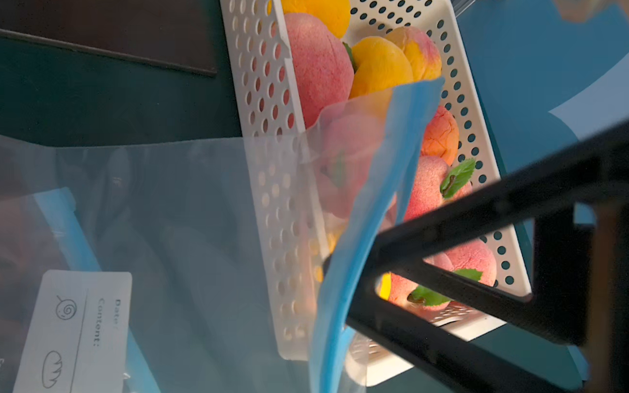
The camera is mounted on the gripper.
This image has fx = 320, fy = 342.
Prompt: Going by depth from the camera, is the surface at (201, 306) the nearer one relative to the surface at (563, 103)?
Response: yes

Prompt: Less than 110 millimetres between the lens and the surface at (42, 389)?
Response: no

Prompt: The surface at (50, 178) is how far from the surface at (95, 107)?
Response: 47 millimetres

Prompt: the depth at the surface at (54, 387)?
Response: 144 millimetres

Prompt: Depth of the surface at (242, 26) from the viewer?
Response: 247 millimetres

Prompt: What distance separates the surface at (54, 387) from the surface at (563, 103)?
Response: 673 millimetres

